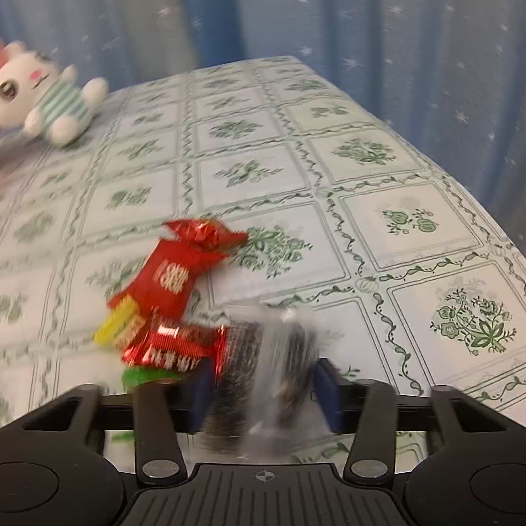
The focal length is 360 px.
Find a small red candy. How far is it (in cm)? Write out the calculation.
Pixel: (208, 234)
Opposite edges: (176, 234), (248, 234)
Span in the image = 248 - 176 = 72 px
True span ≈ 4.6 cm
Depth = focal length × true span / span in the image = 360 × 4.6 / 72 = 23.0 cm
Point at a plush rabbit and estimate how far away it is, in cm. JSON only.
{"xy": [28, 94], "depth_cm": 32.0}
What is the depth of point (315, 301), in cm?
19.8
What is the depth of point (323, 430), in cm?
14.8
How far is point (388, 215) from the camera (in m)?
0.24
